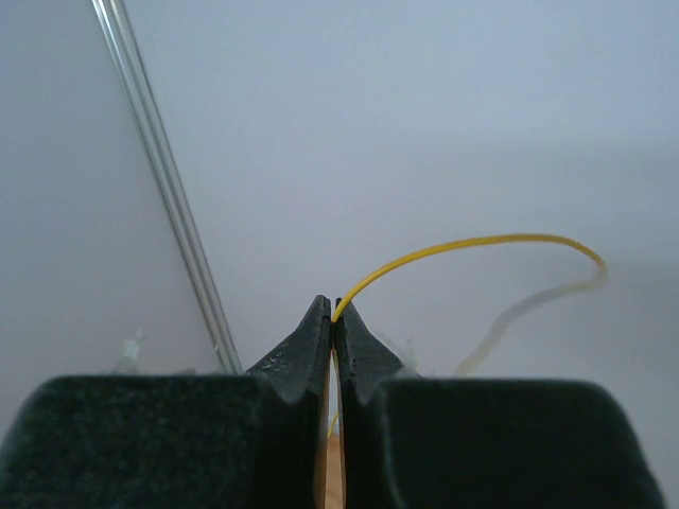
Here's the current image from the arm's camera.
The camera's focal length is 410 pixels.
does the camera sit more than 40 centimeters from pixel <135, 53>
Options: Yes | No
Yes

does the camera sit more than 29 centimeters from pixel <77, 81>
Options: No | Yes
Yes

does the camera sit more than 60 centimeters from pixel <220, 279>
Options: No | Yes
Yes

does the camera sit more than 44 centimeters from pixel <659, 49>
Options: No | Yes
No

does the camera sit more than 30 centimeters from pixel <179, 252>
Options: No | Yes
Yes

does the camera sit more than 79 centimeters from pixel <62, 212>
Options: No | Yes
No

